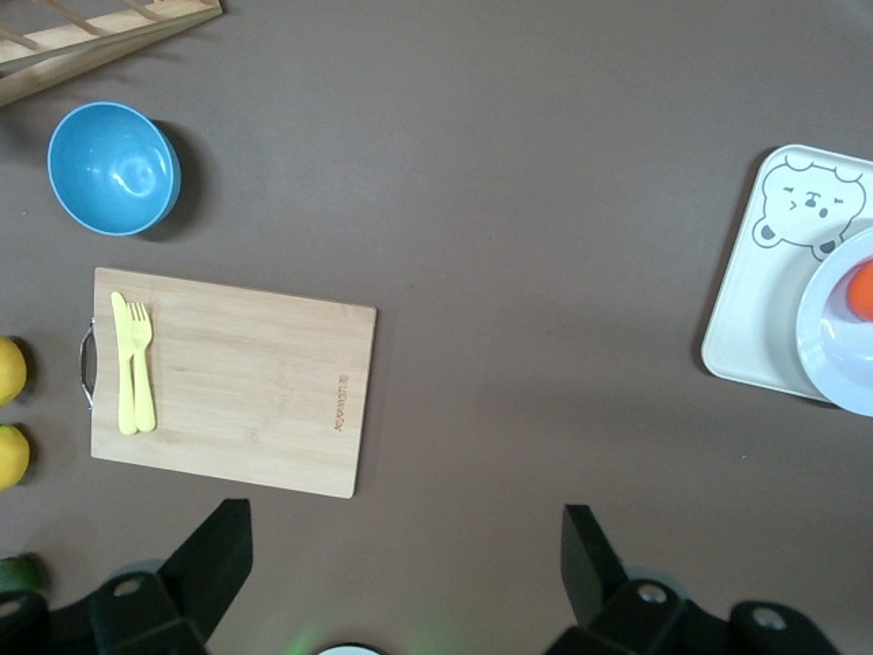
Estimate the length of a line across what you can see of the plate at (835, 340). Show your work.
True span ~ 17.4 cm
Edges: (834, 251), (834, 403)
Span in the image = 403 - 251 = 152 px
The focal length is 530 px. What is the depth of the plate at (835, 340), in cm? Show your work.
Distance = focal length * true span / span in the image = 530 * 17.4 / 152 = 60.7 cm
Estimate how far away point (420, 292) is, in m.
0.616
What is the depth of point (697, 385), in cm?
62.7
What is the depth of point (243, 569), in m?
0.148
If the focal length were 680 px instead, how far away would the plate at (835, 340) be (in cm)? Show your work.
Distance = focal length * true span / span in the image = 680 * 17.4 / 152 = 77.8 cm
